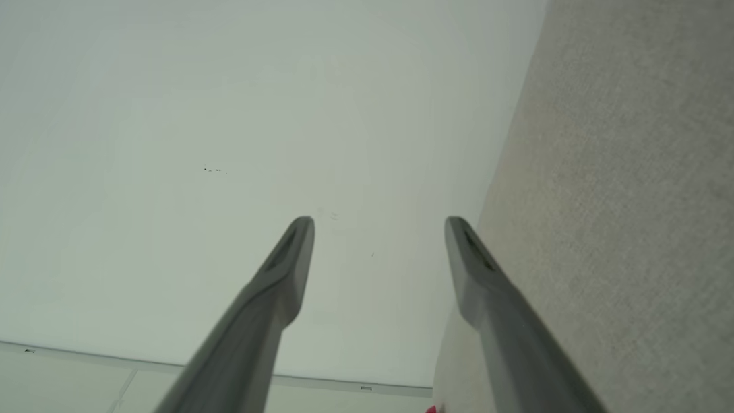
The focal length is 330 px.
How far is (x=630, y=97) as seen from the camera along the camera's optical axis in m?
0.18

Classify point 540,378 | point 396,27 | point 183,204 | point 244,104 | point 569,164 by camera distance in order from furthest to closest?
point 183,204 → point 244,104 → point 396,27 → point 569,164 → point 540,378

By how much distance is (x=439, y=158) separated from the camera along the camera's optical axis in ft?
2.02

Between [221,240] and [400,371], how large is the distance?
0.70m

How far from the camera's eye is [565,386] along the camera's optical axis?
5.6 centimetres

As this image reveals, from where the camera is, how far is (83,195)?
2.511ft

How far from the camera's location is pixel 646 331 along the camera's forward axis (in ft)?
0.53

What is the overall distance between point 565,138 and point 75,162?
92.0cm

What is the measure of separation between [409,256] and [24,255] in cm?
109.4

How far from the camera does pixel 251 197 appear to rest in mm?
720

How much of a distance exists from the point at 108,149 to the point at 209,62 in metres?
0.32

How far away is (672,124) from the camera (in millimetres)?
155

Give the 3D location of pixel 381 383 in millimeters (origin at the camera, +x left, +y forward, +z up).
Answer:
(-51, 1120, -610)

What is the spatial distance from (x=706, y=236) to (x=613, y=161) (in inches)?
2.84

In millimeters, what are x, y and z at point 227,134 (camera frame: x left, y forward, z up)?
(269, 639, 140)

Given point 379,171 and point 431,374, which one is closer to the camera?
point 379,171

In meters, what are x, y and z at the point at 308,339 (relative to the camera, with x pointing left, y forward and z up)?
(0.182, 1.017, -0.414)

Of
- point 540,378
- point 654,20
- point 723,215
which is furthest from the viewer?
point 654,20

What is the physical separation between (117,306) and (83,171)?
514 mm

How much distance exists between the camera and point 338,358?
1.06 m

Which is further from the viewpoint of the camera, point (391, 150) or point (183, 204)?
point (183, 204)

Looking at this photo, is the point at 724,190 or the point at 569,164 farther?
the point at 569,164

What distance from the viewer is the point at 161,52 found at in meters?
0.56
